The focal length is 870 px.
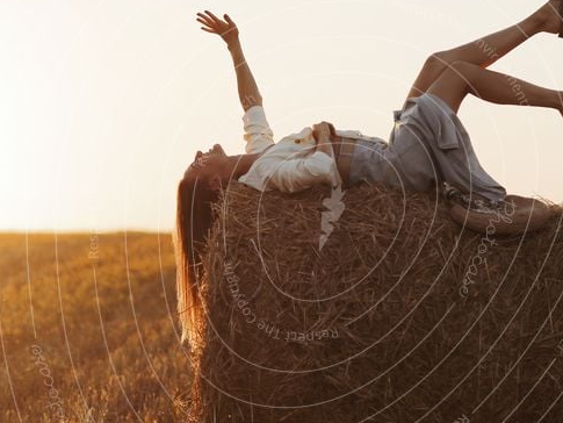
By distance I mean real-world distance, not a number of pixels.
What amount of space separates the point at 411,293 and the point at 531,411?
3.51 ft

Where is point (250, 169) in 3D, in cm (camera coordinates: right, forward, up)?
(-17, 483, 23)

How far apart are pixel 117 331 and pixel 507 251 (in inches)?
240

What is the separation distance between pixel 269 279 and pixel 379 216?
0.65m

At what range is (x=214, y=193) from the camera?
16.1 ft

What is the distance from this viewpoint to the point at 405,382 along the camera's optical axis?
174 inches

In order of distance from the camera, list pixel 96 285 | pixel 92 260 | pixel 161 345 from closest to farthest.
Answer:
pixel 161 345
pixel 96 285
pixel 92 260

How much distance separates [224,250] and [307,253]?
42cm

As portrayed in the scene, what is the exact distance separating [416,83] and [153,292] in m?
7.95

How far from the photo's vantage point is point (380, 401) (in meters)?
4.43

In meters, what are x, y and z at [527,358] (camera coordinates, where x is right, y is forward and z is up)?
(1.33, 4.63, -0.79)

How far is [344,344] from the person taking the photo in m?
4.31

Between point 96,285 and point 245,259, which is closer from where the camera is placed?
point 245,259

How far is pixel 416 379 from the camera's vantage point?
4.42 m

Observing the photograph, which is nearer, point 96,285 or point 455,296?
point 455,296

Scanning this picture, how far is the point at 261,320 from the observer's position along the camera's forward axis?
14.3ft

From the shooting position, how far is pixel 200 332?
461 cm

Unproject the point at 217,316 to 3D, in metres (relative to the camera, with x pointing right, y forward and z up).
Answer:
(-0.32, 4.43, -0.53)

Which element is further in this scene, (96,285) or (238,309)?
(96,285)

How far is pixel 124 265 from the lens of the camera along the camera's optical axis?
13887 millimetres

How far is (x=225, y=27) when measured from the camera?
5589 mm

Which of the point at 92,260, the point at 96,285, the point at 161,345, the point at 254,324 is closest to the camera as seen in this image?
the point at 254,324

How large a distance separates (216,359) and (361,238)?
96 cm
